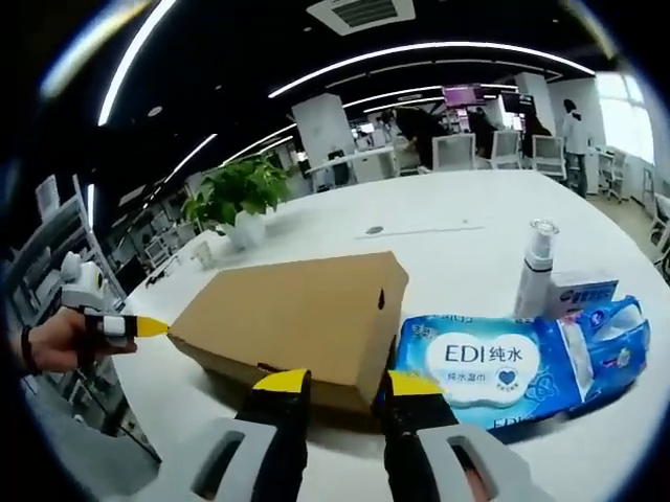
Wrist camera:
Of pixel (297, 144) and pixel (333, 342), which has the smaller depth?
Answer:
The nearer one is pixel (333, 342).
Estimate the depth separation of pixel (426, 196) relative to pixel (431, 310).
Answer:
Roughly 37.2 centimetres farther from the camera.
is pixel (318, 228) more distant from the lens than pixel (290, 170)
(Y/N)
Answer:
N
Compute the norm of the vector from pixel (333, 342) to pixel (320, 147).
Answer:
Roughly 585.1 centimetres.
